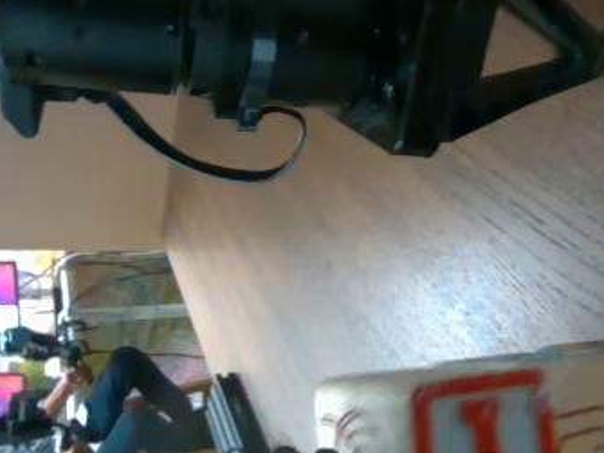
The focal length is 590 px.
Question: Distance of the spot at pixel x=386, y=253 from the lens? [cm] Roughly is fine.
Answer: 35

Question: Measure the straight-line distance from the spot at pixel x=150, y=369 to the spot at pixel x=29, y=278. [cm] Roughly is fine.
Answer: 83

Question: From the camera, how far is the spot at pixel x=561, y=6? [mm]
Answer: 207

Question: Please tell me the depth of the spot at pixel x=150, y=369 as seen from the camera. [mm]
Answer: 1810

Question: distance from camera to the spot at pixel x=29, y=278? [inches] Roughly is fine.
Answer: 91

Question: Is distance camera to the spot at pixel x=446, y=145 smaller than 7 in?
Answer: no

